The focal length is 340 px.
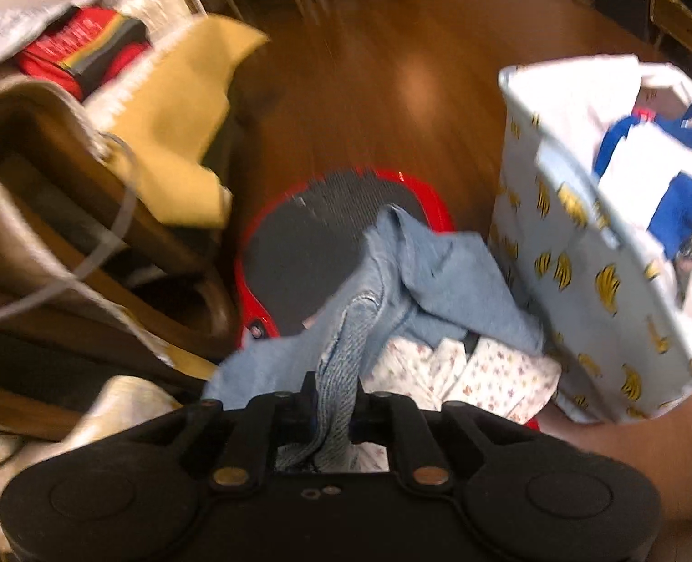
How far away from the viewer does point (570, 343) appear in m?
0.318

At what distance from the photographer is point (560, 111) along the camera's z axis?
0.266 m

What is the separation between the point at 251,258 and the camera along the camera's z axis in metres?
0.533

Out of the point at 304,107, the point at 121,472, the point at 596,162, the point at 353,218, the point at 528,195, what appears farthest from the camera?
the point at 304,107

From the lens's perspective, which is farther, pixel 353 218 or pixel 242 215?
pixel 242 215

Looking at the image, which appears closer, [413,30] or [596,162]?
[596,162]

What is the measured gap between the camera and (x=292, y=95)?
3.175 ft

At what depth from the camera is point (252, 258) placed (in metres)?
0.531

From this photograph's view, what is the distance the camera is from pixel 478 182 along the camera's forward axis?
64.6cm

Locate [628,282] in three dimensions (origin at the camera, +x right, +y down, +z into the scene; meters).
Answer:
(0.230, -0.003, 0.204)

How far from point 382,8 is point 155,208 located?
1618mm

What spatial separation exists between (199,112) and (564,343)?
0.569 m

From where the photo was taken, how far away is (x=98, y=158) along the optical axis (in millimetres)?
273

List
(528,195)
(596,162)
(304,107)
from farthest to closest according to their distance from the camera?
1. (304,107)
2. (528,195)
3. (596,162)

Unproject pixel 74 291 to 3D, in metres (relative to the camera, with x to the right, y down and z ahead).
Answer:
(-0.220, 0.006, 0.210)

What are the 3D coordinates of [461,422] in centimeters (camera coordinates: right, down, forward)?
(3.0, 3.6, 7.7)

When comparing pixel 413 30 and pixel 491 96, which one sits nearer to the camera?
pixel 491 96

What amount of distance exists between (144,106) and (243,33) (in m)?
0.496

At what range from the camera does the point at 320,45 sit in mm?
1138

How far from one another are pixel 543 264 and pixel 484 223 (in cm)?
28.1

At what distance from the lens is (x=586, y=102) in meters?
0.265

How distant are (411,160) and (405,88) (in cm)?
32.7

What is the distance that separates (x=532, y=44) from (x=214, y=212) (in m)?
1.320
